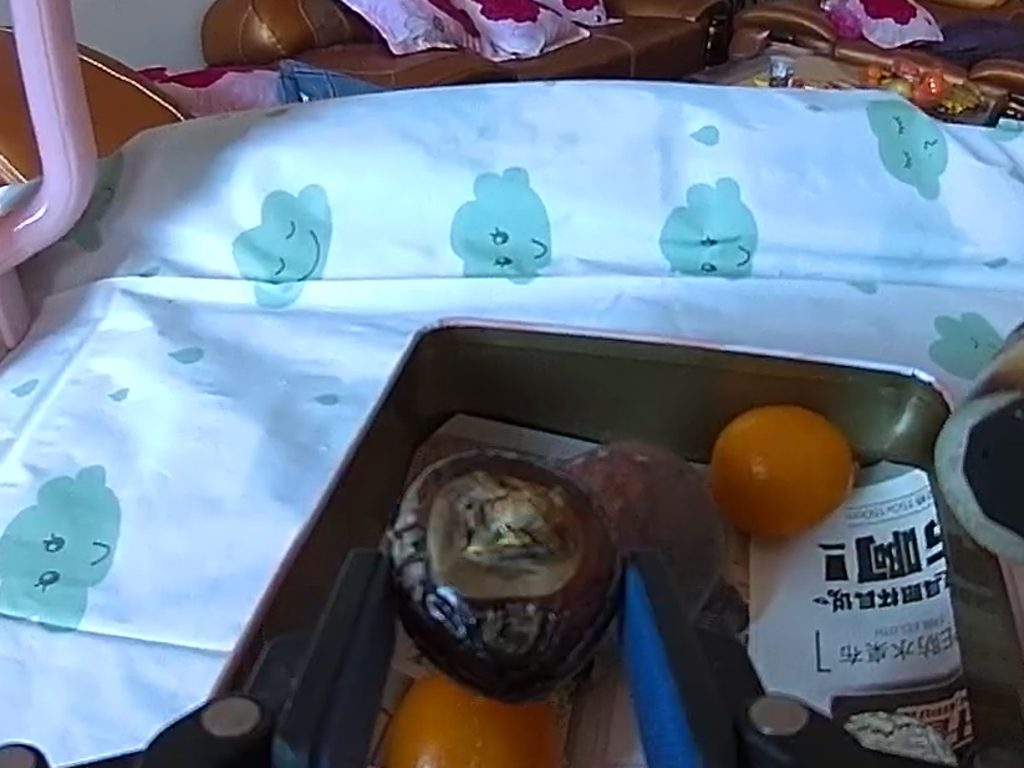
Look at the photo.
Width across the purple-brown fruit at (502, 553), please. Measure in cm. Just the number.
3.7
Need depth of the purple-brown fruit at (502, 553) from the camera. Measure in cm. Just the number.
10.8
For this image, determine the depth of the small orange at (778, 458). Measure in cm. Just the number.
18.7
